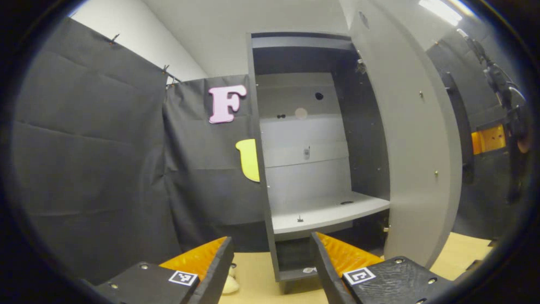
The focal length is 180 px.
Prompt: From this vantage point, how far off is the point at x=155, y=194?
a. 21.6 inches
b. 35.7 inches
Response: b. 35.7 inches

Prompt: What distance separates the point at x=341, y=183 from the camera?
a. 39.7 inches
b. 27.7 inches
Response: b. 27.7 inches

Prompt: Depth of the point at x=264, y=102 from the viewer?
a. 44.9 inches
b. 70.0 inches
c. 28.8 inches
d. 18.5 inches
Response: c. 28.8 inches

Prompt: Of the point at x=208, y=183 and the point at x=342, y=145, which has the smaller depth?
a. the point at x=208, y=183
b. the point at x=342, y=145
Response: b. the point at x=342, y=145

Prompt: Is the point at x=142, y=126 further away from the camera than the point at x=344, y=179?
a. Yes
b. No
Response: a. Yes

